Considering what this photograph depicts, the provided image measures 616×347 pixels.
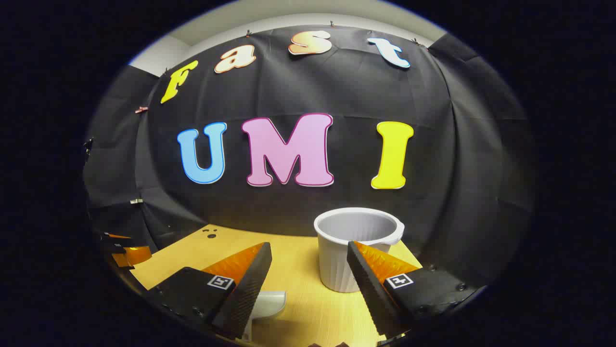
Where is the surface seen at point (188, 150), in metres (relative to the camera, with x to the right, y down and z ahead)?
(-0.650, -0.164, 0.632)

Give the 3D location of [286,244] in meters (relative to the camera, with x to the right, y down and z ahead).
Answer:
(-0.106, 0.355, 0.651)

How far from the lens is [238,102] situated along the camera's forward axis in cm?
56.3

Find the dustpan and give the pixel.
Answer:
(269, 303)

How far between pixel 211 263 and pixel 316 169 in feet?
2.06

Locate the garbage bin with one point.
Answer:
(336, 263)

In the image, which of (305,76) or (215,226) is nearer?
(305,76)

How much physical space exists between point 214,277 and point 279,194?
0.57m

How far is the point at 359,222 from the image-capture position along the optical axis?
1.424 feet

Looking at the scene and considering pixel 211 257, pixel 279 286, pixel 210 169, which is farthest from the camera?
pixel 210 169

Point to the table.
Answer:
[298, 270]

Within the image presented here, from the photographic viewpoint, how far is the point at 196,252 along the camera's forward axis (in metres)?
0.49

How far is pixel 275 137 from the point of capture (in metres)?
0.57

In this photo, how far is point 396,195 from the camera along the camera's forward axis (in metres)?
0.53

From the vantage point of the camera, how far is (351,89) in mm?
476

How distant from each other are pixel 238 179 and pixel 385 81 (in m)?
0.79

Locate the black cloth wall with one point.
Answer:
(452, 168)

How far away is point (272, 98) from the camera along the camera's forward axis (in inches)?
21.14

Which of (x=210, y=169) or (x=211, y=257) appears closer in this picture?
(x=211, y=257)

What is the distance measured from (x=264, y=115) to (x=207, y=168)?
412 millimetres

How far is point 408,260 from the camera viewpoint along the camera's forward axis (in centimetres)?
40.7
